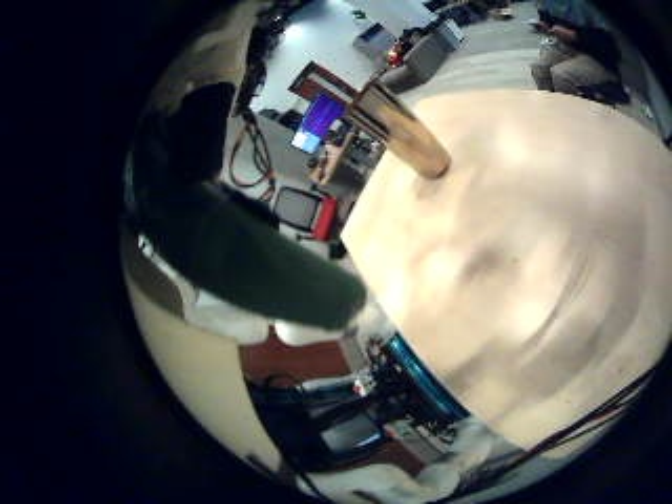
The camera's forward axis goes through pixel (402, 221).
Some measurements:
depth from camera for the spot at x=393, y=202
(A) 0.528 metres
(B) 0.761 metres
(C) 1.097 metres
(A)
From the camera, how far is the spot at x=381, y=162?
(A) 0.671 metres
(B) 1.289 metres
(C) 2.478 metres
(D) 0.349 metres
(A)
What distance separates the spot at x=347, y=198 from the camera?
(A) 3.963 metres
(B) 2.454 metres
(B)
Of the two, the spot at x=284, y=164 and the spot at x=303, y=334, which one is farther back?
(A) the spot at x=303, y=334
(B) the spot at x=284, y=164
(B)
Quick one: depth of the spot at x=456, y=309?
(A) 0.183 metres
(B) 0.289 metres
(B)
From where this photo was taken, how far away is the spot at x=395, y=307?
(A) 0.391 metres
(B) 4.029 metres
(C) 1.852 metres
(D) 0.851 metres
(A)
